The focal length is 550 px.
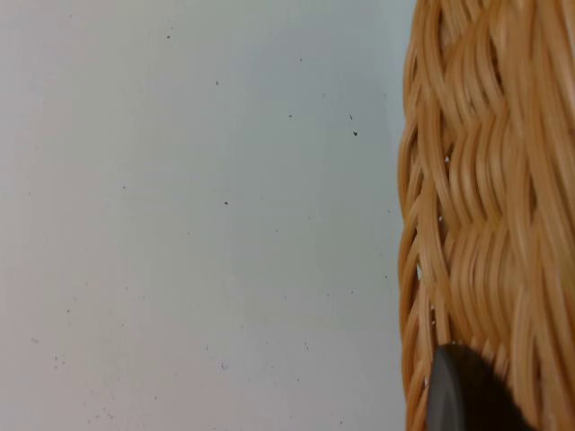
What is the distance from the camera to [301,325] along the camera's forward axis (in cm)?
29.5

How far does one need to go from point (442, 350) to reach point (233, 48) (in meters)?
0.236

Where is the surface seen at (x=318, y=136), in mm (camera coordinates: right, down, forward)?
(16, -51, 319)

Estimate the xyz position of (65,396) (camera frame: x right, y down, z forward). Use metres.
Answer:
(-0.097, 0.074, 0.240)

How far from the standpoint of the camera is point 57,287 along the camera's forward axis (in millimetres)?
245

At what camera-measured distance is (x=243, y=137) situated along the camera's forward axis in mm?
298

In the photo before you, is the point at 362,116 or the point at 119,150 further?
the point at 362,116

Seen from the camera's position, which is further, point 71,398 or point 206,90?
point 206,90

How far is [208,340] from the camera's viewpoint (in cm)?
27.1

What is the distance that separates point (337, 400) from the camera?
0.298 metres

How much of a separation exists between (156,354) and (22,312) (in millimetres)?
61

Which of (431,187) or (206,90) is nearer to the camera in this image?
(431,187)

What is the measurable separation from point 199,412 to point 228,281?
0.064m

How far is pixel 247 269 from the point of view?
286mm

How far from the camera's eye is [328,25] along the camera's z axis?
335 mm

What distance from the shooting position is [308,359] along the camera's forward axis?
294 mm

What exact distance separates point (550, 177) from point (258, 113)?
23.3 cm

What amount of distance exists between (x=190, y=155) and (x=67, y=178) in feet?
0.196

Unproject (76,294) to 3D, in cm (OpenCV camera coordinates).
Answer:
(-9.6, 3.1, 24.8)

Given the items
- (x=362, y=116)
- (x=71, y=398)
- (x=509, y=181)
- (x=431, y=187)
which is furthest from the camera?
(x=362, y=116)

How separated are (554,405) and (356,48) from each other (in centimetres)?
29.2

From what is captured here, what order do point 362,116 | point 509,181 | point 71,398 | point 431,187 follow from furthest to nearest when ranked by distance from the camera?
point 362,116 → point 71,398 → point 431,187 → point 509,181

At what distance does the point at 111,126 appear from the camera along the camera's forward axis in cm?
26.7
